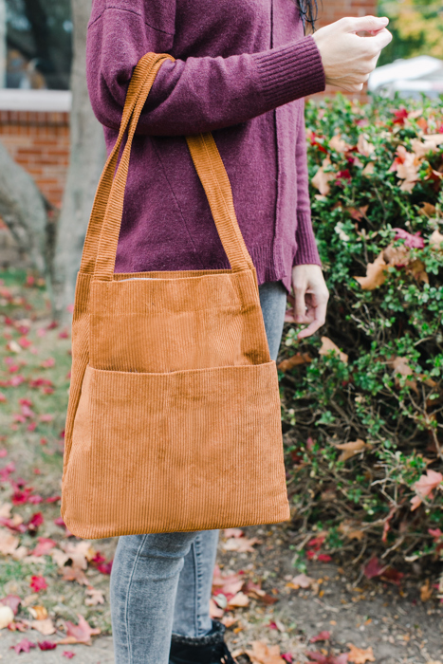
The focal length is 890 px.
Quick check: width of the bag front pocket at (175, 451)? 29.0 centimeters.
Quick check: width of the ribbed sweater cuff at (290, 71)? 9.0 centimeters.
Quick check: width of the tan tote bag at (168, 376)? 26.9 centimeters.
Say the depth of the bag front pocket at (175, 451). 118.7 centimeters.
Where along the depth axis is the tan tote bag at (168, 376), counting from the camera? 118.0 centimeters.
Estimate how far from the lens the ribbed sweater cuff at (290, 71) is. 120.5 centimeters.
